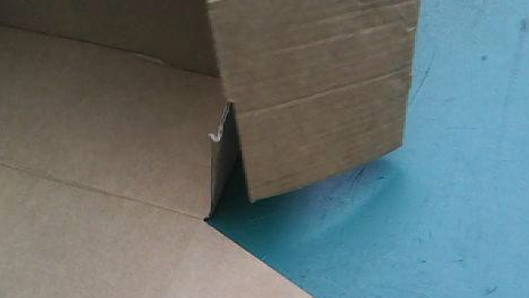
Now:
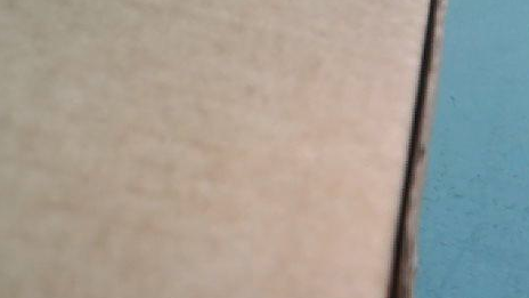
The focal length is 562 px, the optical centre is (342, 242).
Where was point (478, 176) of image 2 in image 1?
out of view
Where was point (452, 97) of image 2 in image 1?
out of view
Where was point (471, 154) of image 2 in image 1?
out of view
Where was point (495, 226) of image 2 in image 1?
out of view
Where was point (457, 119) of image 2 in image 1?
out of view
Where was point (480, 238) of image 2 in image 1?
out of view
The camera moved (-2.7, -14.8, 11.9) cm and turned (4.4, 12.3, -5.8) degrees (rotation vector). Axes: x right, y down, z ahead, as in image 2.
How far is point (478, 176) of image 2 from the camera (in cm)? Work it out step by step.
Same point in image 1: out of view, so can't triangulate
Depth ≈ 32.2 cm
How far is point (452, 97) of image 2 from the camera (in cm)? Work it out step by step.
Same point in image 1: out of view, so can't triangulate
Depth ≈ 34.5 cm
